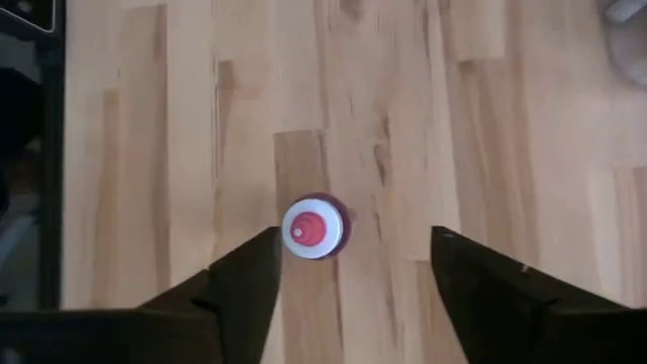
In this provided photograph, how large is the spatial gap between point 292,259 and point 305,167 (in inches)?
2.73

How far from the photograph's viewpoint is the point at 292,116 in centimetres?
25.3

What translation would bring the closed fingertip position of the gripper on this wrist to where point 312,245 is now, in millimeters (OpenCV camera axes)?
(-18, 10, 43)

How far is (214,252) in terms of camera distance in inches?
9.91

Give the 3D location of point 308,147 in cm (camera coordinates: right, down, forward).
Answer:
(-1.6, -2.8, 25.0)

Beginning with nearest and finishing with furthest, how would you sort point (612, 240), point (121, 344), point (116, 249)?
point (121, 344) < point (612, 240) < point (116, 249)

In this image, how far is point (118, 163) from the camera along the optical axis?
267 millimetres

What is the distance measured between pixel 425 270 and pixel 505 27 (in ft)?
0.614

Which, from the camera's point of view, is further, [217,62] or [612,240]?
[217,62]

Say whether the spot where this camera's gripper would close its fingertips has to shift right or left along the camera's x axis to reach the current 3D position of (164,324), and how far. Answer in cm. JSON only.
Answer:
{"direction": "left", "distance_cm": 3.2}

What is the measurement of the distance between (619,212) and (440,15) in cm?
18.7

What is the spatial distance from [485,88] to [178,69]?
0.790 ft

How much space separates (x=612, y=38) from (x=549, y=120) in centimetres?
7.3

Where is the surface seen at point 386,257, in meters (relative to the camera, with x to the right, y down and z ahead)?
(0.041, 0.053, 0.237)

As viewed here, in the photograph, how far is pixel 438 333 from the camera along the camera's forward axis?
0.750ft

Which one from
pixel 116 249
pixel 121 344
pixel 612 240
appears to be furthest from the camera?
pixel 116 249

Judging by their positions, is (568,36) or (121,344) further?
(568,36)

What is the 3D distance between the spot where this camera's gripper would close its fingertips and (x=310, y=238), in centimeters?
4.7

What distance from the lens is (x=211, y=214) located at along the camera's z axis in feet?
0.834

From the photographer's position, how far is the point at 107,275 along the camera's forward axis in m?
0.260

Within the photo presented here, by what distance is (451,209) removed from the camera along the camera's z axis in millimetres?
234

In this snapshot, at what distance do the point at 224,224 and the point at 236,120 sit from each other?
0.268 feet

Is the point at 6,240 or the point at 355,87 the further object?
the point at 6,240

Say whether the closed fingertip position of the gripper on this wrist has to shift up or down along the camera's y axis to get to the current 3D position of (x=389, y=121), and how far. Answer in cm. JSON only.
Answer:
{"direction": "up", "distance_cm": 6.4}

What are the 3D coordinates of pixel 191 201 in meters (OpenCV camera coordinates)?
(-0.108, 0.014, 0.257)

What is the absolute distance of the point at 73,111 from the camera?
0.276 meters

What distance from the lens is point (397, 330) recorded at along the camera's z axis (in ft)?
0.761
